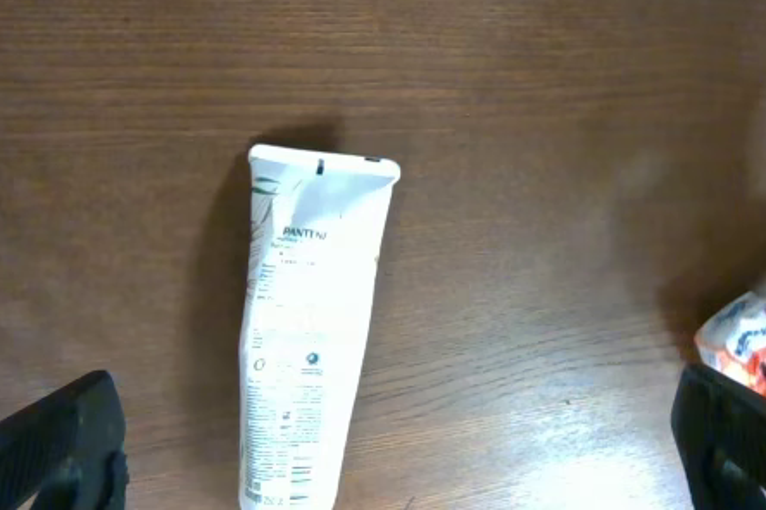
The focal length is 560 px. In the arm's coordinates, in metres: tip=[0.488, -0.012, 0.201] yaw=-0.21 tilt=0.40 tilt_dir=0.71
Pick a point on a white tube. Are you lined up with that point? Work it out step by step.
White tube: at (321, 192)
Spot straight below the gripper: (305, 221)
Gap right in the picture ~ 0.008 m
Gap up in the picture ~ 0.013 m
Picture right, in the arm's axes = (cos(yaw), sin(yaw)) = (cos(-0.21), sin(-0.21)) = (0.978, -0.208)
Picture up, in the arm's axes = (-sin(yaw), cos(yaw)) = (0.208, 0.978)
Move = gap right * picture right + gap up * picture up = 0.008 * (0.978, -0.208) + 0.013 * (0.208, 0.978) = (0.011, 0.011) m
Goal = tip + move = (0.488, -0.012) + (0.011, 0.011) = (0.499, -0.001) m
Length of the move = sqrt(0.011**2 + 0.011**2) = 0.016 m
Lined up (within 0.02 m)? 0.016 < 0.02, so yes
